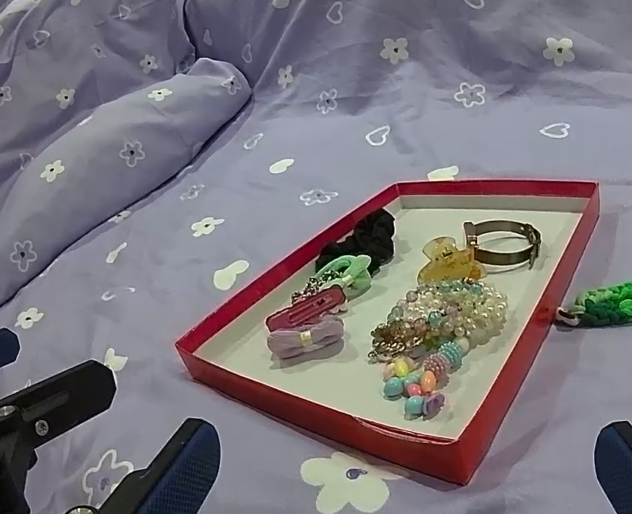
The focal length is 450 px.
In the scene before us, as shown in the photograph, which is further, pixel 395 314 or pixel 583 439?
pixel 395 314

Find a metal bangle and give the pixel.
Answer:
[505, 243]

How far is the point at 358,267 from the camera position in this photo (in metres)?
0.332

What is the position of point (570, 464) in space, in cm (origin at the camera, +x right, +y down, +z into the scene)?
(10.2, 8.5, 14.9)

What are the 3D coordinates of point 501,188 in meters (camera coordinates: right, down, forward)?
(0.169, -0.066, 0.389)

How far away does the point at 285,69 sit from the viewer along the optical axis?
0.791 metres

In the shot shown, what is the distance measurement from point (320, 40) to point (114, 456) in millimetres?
694

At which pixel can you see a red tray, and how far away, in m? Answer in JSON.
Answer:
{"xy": [321, 420], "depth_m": 0.196}

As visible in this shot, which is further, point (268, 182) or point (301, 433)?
point (268, 182)

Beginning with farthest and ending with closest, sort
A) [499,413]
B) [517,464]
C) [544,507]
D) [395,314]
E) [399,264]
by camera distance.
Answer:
[399,264] > [395,314] > [499,413] > [517,464] > [544,507]

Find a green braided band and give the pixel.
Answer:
[630,301]

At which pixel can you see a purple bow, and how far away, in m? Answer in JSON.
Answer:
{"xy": [307, 340], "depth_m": 0.277}

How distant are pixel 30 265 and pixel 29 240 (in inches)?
1.49

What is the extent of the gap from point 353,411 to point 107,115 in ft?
2.399

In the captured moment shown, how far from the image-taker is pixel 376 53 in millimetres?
642

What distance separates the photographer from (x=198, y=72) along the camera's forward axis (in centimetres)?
87.9

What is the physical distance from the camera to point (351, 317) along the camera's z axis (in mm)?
312

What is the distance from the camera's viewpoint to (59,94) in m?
0.759

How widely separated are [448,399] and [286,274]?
0.632ft

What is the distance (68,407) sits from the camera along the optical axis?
0.132 meters

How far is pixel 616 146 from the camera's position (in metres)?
0.393
